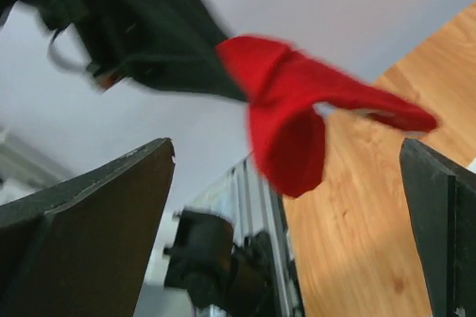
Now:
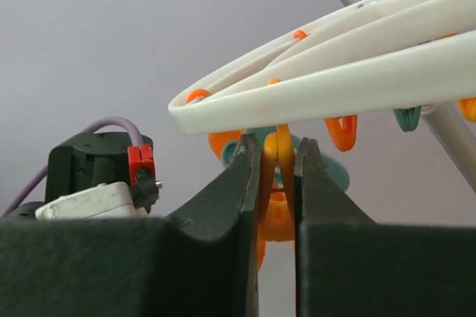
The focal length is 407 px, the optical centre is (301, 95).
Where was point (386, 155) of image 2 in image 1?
out of view
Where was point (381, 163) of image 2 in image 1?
out of view
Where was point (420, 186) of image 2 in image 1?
out of view
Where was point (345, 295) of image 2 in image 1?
on the gripper
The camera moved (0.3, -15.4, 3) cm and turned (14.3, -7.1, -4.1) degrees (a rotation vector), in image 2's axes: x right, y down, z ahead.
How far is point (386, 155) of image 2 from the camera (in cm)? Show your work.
In image 1: out of view, so can't triangulate
Estimated depth ≈ 63.0 cm
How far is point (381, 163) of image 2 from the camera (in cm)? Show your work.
In image 1: out of view, so can't triangulate
Estimated depth ≈ 63.3 cm
